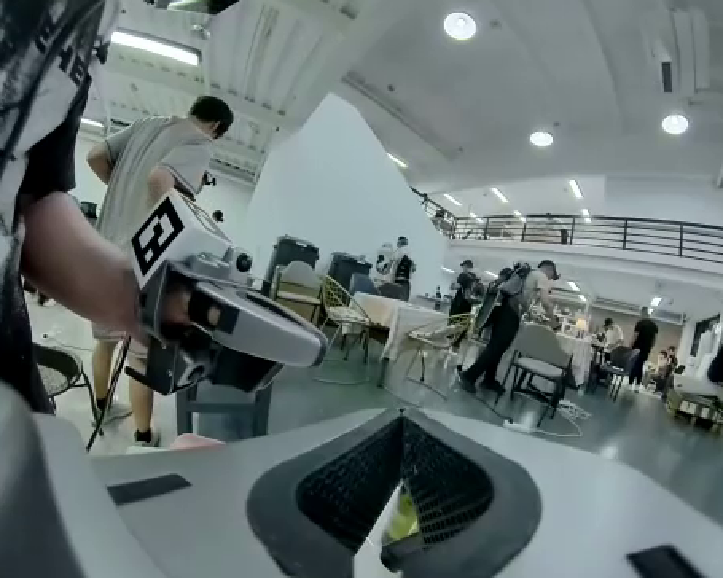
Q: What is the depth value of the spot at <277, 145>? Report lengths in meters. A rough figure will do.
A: 2.8 metres
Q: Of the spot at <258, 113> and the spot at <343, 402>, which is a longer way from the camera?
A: the spot at <258, 113>
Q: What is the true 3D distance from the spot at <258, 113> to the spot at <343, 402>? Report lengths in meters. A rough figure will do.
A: 3.4 metres
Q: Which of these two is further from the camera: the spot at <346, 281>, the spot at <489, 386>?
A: the spot at <346, 281>
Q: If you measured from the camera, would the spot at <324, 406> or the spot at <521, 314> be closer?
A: the spot at <324, 406>
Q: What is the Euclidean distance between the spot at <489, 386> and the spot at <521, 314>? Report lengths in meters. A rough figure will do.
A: 0.8 metres
